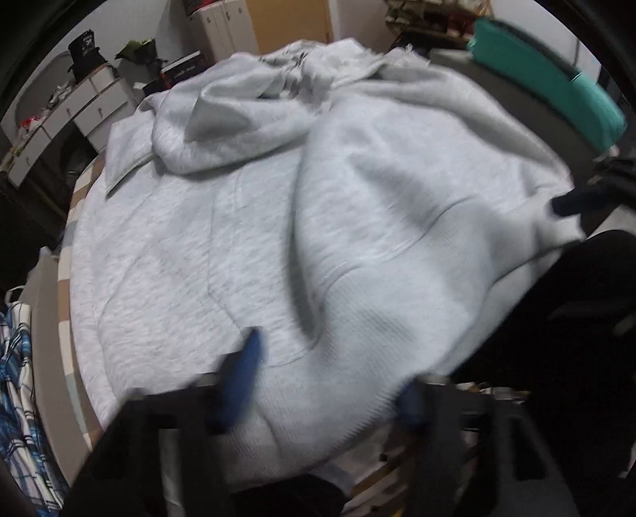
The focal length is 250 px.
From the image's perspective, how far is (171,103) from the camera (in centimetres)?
27.2

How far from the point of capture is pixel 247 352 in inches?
3.90

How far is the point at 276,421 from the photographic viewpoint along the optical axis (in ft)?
0.34

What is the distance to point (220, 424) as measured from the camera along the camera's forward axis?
2.53 inches

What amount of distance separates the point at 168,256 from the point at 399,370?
0.17 m

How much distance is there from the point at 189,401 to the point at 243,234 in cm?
12.5

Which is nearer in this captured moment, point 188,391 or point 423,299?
point 188,391

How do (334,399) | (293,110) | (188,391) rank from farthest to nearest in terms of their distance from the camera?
(293,110) > (334,399) > (188,391)

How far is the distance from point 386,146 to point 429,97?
0.486ft

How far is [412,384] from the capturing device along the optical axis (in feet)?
0.28

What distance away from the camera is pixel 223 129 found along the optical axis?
0.658 ft

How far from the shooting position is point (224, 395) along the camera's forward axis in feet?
0.24

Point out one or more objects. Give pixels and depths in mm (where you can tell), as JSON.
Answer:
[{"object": "teal cloth", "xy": [557, 88]}, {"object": "checked bedspread", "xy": [64, 286]}, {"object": "blue plaid fabric", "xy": [15, 377]}, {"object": "large light grey hoodie", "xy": [278, 222], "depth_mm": 173}]

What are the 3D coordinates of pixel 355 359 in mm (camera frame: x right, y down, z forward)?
(16, 40, 104)

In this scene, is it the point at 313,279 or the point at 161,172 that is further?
the point at 161,172

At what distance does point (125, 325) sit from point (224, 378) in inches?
4.58

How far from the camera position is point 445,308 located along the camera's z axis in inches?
4.26

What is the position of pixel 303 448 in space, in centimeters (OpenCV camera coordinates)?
(-0.7, 8.3, 9.3)
